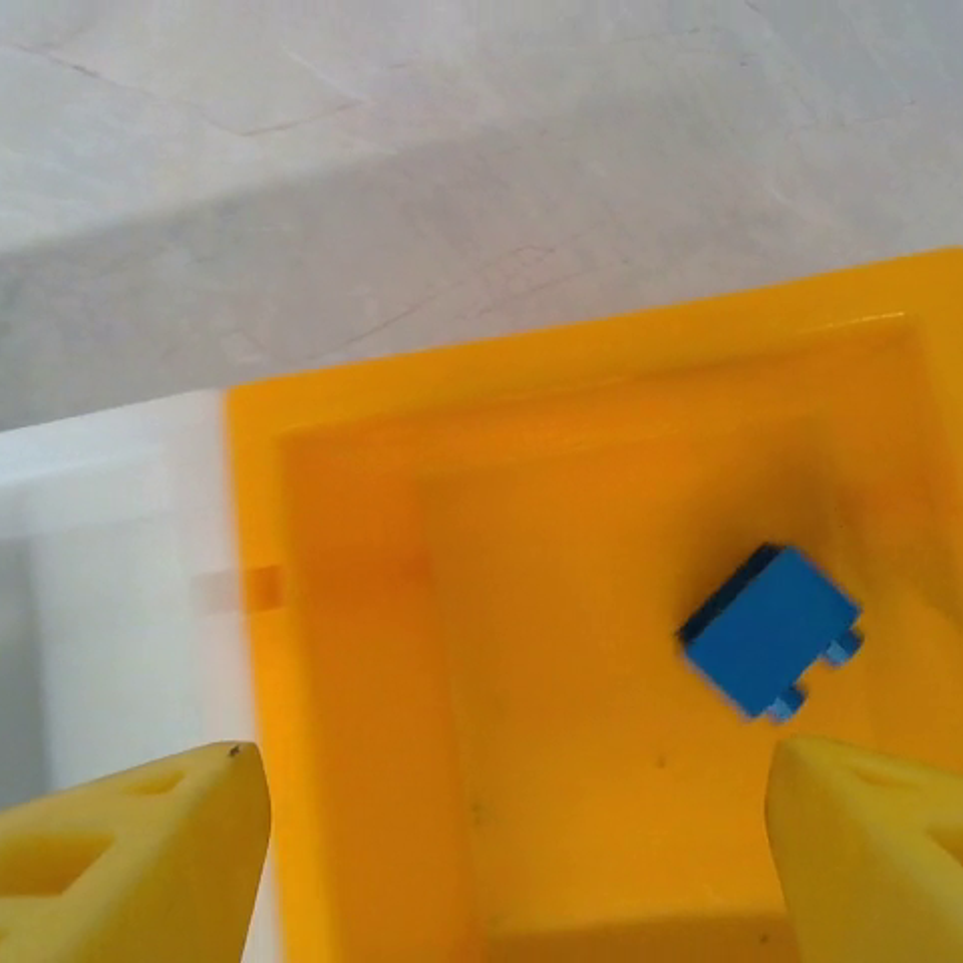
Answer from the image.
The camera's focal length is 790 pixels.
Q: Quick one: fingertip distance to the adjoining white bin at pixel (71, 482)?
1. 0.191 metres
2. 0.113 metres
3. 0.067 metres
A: 2
